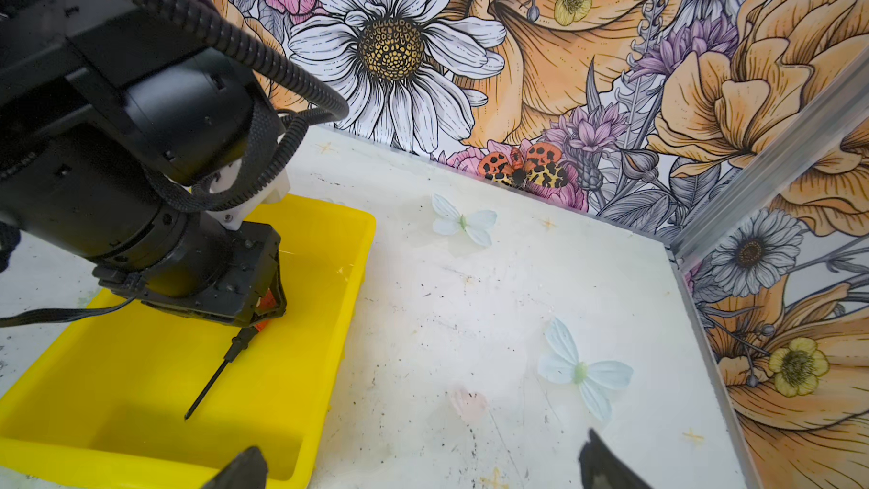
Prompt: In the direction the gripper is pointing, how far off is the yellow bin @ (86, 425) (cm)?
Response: 9.7 cm

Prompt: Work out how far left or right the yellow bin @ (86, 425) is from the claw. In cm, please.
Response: 23.4 cm left

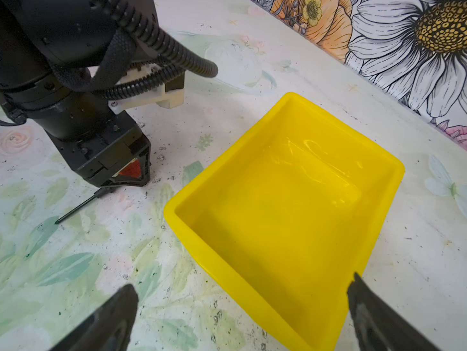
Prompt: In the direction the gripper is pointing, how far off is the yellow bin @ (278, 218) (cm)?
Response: 16.7 cm

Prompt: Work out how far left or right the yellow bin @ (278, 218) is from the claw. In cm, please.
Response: 4.9 cm right

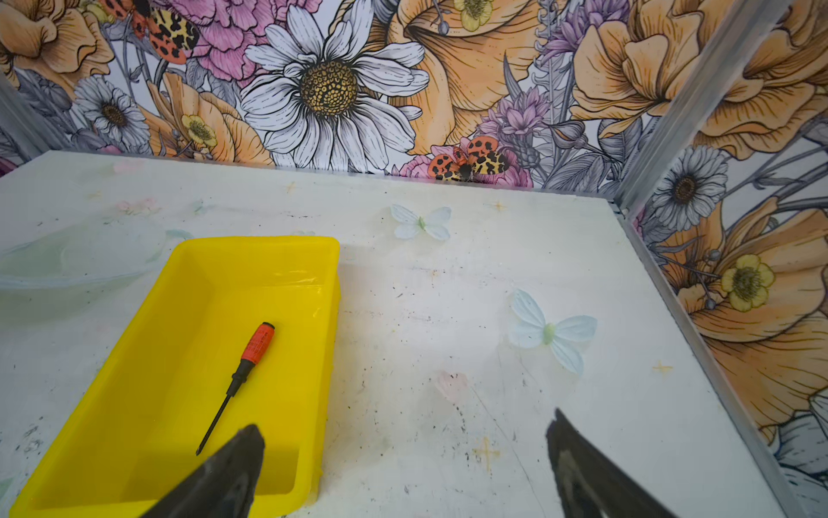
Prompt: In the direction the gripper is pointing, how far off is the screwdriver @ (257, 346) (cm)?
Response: 18.1 cm

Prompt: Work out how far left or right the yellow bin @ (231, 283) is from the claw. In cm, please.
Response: 21.6 cm left

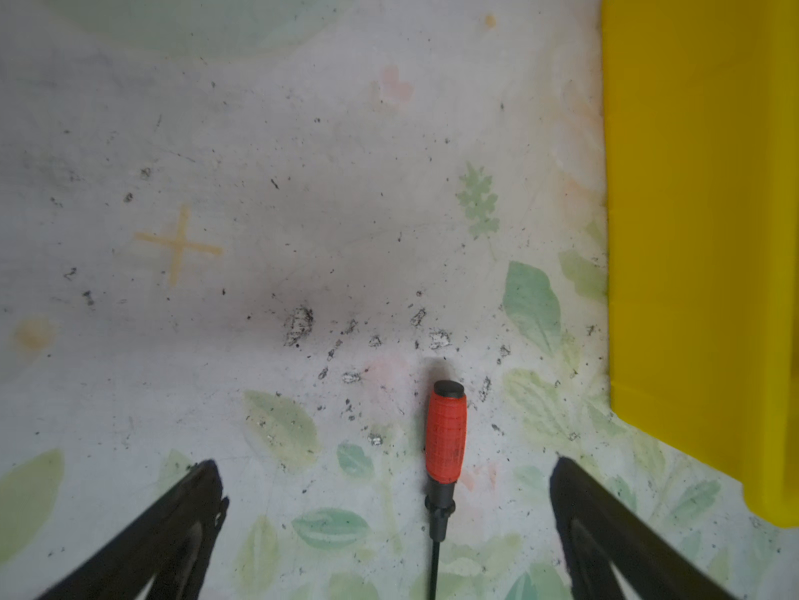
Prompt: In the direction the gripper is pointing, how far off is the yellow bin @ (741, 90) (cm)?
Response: 7.8 cm

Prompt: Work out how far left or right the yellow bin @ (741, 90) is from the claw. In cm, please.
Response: 13.0 cm right

